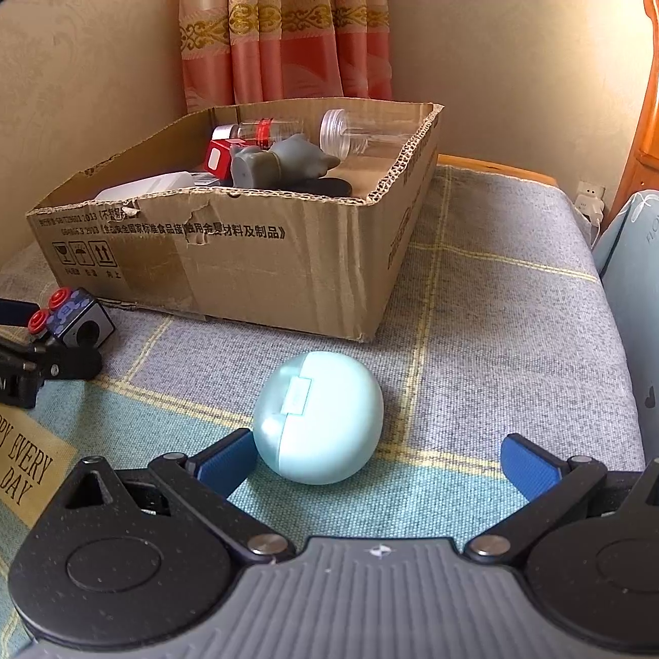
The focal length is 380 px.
How much is the width of the pale mint rounded plastic case @ (321,406)?
A) 0.8 inches B) 0.2 inches C) 0.4 inches D) 1.8 inches
D

Could you tell me how far apart the pale mint rounded plastic case @ (321,406) and the cardboard box @ (264,257) really are?
A) 2.8 inches B) 1.3 inches
A

Tell me the distance between the camera and the pale mint rounded plastic case @ (321,406).
A) 14.7 inches B) 4.9 inches C) 25.5 inches D) 8.5 inches
B

